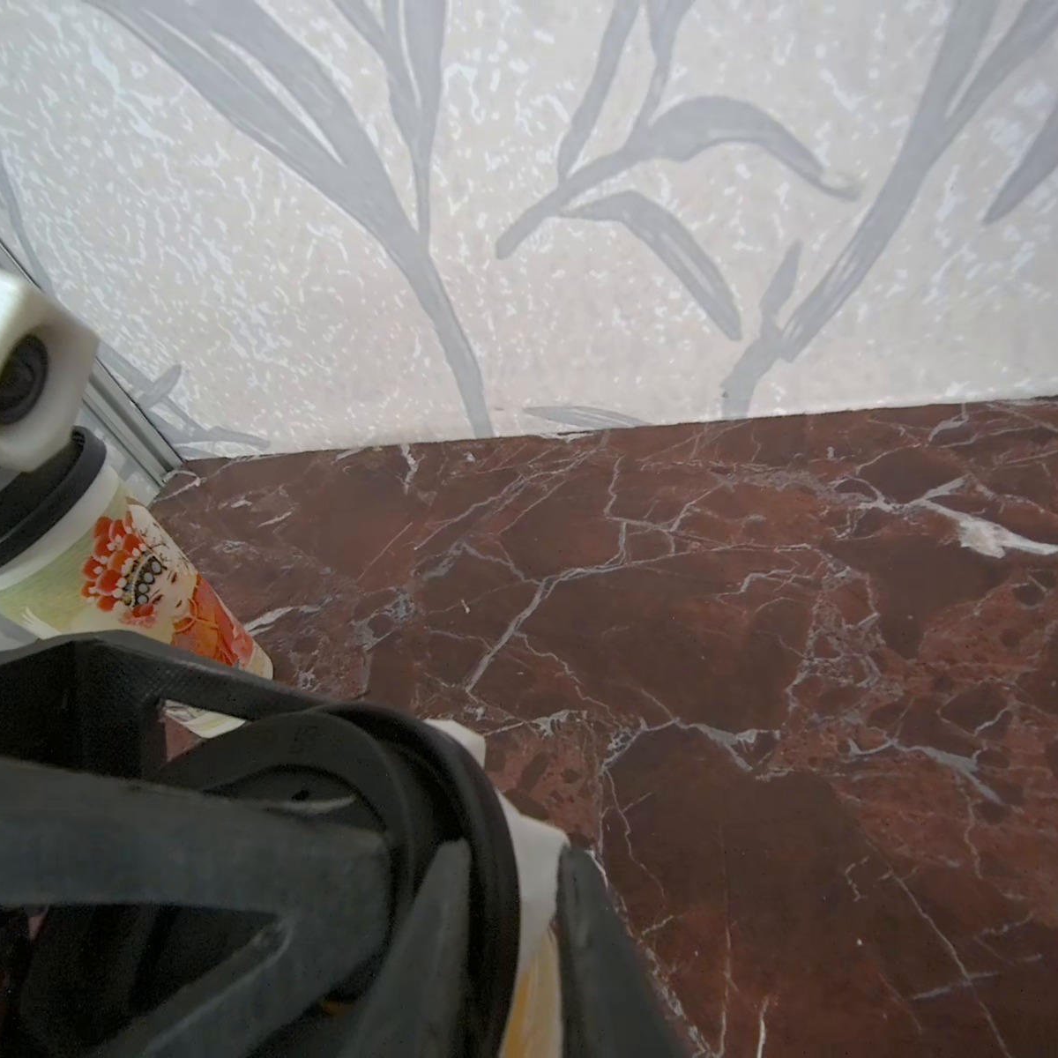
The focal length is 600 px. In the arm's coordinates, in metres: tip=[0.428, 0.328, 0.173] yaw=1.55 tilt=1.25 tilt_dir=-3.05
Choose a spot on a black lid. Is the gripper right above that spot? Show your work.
Black lid: pixel (25, 504)
Going straight down, the gripper lands at: (512, 873)
Error right in the image ~ -0.221 m
Error up in the image ~ 0.155 m
Image right, in the arm's axes = (cos(yaw), sin(yaw)) = (cos(1.55), sin(1.55)) = (0.021, 1.000)
Image up, in the arm's axes = (-sin(yaw), cos(yaw)) = (-1.000, 0.021)
Move = error right * image right + error up * image up = -0.221 * (0.021, 1.000) + 0.155 * (-1.000, 0.021) = (-0.160, -0.218) m
Target = tip + move = (0.428, 0.328) + (-0.160, -0.218) = (0.268, 0.110) m
Length of the move = sqrt((-0.160)**2 + (-0.218)**2) = 0.270 m
Lined up (within 0.02 m)? 0.270 >= 0.02, so no
